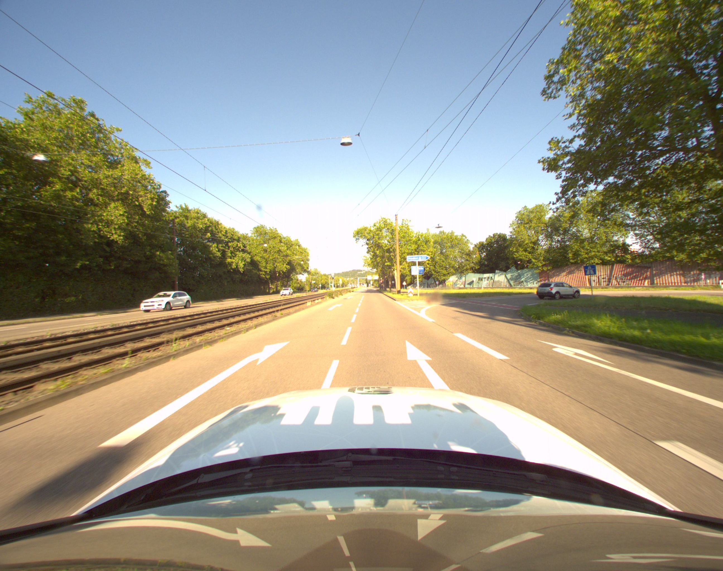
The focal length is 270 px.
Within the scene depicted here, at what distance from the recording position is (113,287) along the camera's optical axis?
2792 centimetres

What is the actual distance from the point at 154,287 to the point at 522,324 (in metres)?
40.7

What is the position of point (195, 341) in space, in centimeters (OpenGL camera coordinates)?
(-486, -162, -770)

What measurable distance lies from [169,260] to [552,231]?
225 feet

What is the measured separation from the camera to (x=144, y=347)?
672cm

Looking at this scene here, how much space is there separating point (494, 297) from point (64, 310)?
41203mm

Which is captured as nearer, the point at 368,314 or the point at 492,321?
the point at 492,321

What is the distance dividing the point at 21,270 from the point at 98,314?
547cm

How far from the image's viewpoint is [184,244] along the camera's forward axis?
138 feet

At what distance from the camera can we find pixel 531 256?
57.4 meters

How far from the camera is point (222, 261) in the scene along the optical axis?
4993 centimetres

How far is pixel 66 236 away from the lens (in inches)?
869

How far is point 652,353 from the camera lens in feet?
19.7

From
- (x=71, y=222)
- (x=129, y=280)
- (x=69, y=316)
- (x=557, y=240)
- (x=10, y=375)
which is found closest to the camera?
(x=10, y=375)

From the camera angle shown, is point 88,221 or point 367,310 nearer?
point 367,310

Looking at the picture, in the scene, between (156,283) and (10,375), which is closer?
(10,375)

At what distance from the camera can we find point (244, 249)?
186ft

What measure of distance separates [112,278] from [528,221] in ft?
223

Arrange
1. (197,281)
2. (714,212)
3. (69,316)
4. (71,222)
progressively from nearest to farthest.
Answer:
(714,212) < (69,316) < (71,222) < (197,281)

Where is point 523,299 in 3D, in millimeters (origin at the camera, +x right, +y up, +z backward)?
(15839, -1542, -27272)

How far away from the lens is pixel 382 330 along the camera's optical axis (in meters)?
9.43

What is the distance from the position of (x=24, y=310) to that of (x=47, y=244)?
5149mm

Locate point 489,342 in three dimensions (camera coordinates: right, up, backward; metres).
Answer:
(3.30, -1.55, -7.27)
